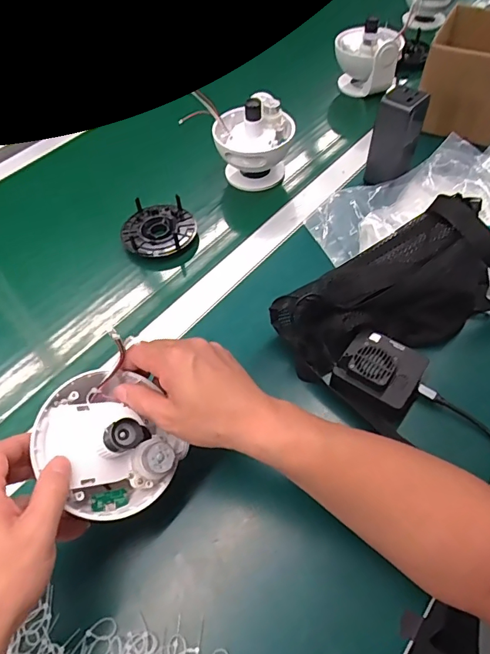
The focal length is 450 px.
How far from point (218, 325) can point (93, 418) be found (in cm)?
20.9

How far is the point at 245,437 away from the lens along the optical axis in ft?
1.101

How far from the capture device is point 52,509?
30.0 cm

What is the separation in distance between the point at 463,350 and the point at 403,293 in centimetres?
10.7

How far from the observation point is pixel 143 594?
37.8 centimetres

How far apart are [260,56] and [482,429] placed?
2.342 feet

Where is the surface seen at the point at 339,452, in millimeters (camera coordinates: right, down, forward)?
(69, 91, 327)

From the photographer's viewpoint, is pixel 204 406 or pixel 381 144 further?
pixel 381 144

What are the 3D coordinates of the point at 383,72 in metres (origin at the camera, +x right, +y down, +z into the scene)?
(0.224, -0.412, 0.728)

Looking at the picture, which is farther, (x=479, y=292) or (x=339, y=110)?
(x=339, y=110)

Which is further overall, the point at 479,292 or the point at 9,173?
the point at 9,173

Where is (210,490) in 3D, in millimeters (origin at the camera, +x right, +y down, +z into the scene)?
(-33, 152, 418)

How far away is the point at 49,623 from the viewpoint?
364 mm

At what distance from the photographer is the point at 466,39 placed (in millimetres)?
653

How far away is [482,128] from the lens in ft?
2.090

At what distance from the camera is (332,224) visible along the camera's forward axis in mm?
582

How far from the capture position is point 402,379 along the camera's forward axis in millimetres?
444

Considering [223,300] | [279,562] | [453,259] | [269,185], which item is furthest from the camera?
[269,185]

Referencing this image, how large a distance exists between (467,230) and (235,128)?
34.9cm

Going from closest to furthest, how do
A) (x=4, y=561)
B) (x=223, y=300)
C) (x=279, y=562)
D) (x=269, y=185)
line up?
(x=4, y=561)
(x=279, y=562)
(x=223, y=300)
(x=269, y=185)

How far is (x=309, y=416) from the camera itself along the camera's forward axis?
1.164 feet

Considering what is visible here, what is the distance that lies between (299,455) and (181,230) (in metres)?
0.375

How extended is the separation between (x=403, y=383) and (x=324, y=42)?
65.7 cm
